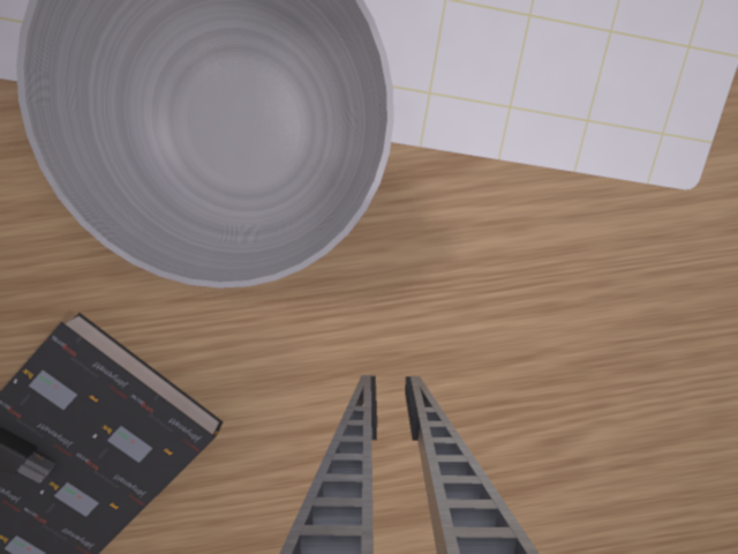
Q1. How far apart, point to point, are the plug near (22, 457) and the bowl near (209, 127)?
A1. A string stretched from the plug near (22, 457) to the bowl near (209, 127) would measure 23.7 cm.

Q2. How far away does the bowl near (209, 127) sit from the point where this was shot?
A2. The bowl near (209, 127) appears at a camera distance of 24.4 cm.

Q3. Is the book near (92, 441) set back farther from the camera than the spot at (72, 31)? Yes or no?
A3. Yes.

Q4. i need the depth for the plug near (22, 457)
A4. The camera is separated from the plug near (22, 457) by 26.1 cm.

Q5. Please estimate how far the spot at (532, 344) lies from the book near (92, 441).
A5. The actual distance between the spot at (532, 344) and the book near (92, 441) is close to 30.5 cm.

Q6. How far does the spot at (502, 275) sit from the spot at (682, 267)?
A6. The estimated distance from the spot at (502, 275) to the spot at (682, 267) is 12.6 cm.

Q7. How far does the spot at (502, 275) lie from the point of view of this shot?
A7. From the lens, the spot at (502, 275) is about 28.1 cm away.

